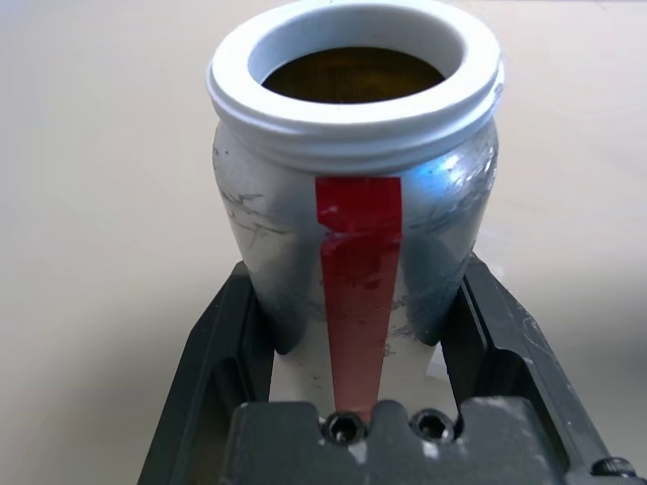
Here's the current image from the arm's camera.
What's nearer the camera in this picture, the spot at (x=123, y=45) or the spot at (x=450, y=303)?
The spot at (x=450, y=303).
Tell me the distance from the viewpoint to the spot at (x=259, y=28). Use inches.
Approx. 3 in.
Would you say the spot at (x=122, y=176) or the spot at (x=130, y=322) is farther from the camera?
The spot at (x=122, y=176).
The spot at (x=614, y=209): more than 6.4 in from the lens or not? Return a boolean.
True
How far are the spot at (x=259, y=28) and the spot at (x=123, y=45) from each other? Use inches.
Approx. 24 in.
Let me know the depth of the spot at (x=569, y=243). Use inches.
Approx. 11 in.
